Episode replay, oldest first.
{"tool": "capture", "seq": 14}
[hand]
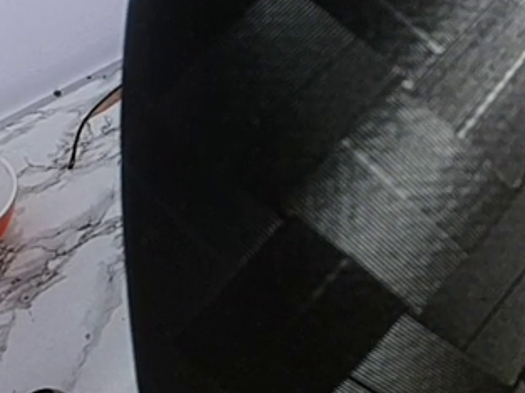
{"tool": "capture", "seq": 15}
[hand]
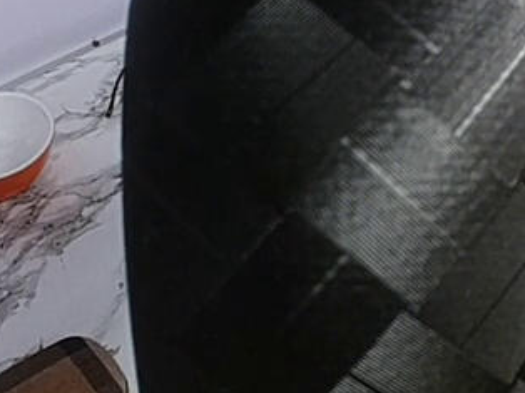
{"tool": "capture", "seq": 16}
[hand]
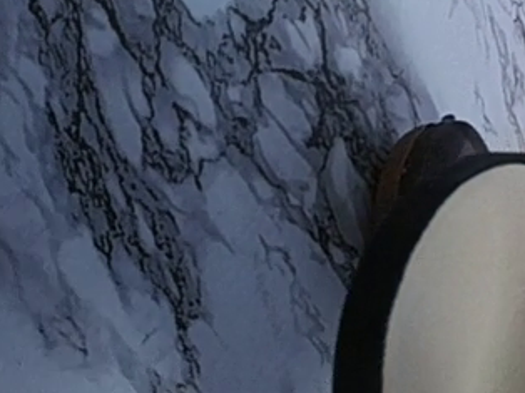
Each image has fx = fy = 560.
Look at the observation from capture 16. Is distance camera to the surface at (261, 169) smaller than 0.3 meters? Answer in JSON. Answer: {"answer": true}
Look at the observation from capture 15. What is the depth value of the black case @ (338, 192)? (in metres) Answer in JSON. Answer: {"answer_m": 0.062}
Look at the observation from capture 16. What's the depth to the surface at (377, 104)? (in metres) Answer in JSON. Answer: {"answer_m": 0.208}
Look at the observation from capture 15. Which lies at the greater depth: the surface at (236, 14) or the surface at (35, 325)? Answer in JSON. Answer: {"answer": "surface at (35, 325)"}
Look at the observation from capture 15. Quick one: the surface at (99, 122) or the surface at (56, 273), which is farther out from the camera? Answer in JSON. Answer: {"answer": "surface at (99, 122)"}
